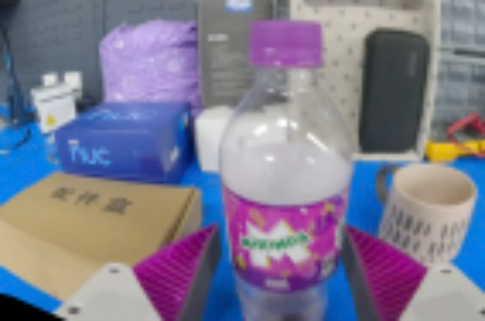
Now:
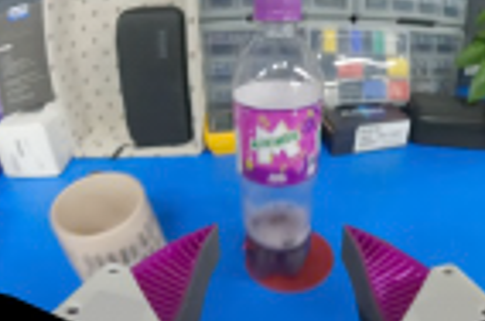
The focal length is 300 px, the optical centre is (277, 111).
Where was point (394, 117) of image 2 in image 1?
out of view
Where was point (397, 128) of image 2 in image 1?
out of view
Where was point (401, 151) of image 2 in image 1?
out of view
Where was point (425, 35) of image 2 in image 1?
out of view
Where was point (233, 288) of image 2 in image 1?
out of view
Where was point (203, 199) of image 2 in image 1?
hidden
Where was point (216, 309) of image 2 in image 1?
out of view
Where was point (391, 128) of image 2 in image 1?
out of view
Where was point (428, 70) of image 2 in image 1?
out of view
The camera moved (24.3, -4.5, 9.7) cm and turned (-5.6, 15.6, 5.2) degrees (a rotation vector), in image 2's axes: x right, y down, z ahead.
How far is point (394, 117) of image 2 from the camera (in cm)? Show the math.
In image 1: out of view, so can't triangulate
Depth ≈ 46.7 cm
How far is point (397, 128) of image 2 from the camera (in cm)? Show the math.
In image 1: out of view, so can't triangulate
Depth ≈ 46.1 cm
